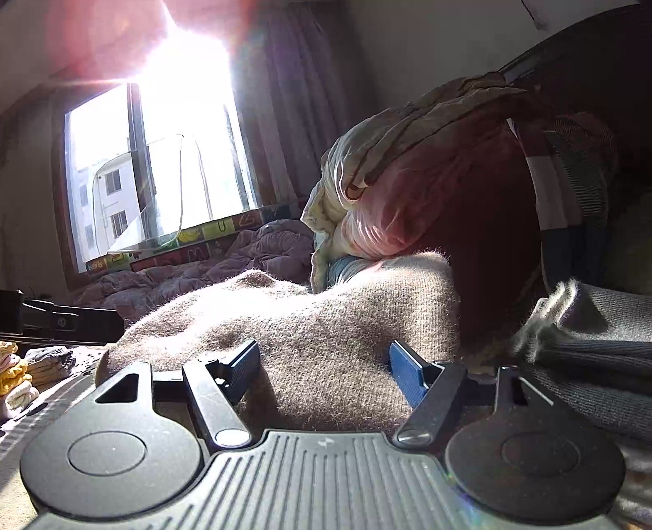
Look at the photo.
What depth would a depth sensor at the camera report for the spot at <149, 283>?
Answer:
1.48 metres.
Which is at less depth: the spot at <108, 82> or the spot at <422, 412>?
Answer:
The spot at <422, 412>.
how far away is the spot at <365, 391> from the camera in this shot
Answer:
0.11 metres.
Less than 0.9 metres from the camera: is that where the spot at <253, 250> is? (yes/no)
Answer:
No.
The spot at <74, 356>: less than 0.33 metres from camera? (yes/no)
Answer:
No.
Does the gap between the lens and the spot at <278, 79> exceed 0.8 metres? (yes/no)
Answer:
Yes.
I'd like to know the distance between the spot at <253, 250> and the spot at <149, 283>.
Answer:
0.63 metres.
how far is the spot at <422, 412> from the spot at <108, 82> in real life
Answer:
2.63 metres.
